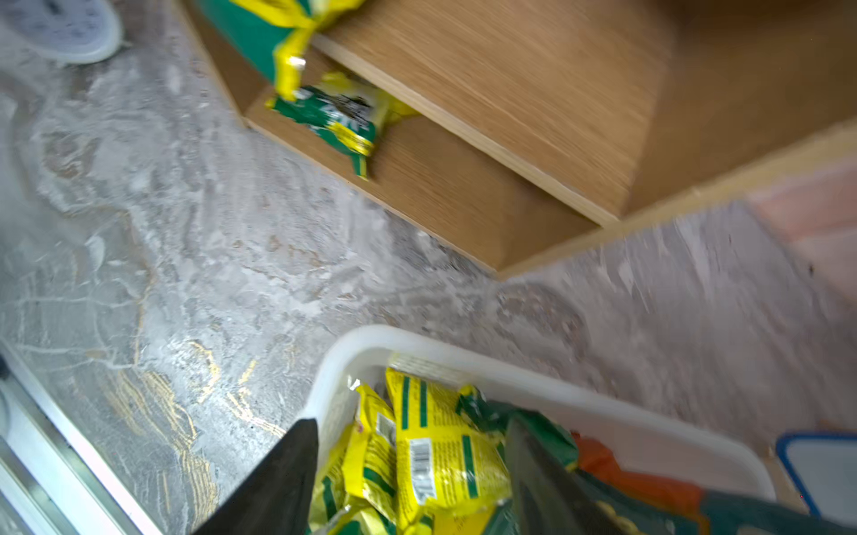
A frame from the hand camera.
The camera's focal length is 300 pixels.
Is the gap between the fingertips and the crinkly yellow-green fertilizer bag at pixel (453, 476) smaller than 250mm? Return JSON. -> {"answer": true}
